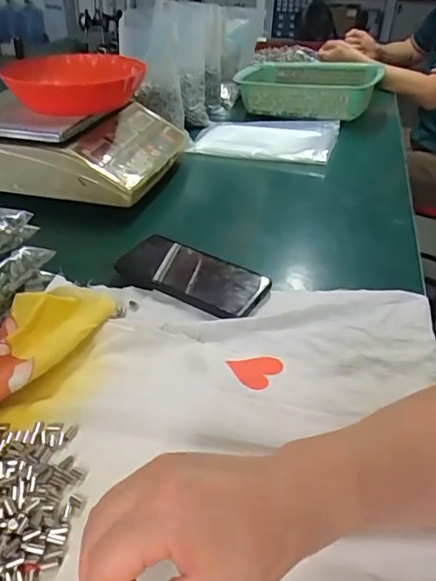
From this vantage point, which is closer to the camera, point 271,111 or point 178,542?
point 178,542

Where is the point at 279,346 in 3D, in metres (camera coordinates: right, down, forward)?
(0.055, 0.050, 0.452)

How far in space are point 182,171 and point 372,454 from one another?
26.61 inches

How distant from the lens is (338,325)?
1.557ft

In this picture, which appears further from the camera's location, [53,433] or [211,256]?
[211,256]

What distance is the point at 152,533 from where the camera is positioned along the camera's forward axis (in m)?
0.206

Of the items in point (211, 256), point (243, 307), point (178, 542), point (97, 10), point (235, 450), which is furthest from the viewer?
point (97, 10)

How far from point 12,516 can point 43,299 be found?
189mm

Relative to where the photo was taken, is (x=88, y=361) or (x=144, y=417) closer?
(x=144, y=417)

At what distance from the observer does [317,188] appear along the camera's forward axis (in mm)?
749

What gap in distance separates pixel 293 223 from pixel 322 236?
0.152ft

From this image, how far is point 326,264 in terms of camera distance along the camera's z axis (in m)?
0.580

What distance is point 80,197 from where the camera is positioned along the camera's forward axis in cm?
66.1

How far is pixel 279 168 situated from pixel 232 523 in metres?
0.695

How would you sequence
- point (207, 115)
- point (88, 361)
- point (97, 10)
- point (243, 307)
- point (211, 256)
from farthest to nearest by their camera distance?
point (97, 10) > point (207, 115) > point (211, 256) > point (243, 307) > point (88, 361)

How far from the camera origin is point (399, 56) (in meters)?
1.350

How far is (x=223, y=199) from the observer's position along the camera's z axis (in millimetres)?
764

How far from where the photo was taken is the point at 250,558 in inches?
8.58

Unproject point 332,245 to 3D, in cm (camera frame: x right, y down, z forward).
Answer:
(14.0, -5.6, 61.0)

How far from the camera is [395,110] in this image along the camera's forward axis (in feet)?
3.994

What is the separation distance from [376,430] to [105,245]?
47.1 cm

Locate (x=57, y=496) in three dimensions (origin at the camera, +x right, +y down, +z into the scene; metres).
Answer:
(-0.106, 0.136, 0.324)

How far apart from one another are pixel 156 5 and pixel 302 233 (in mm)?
544
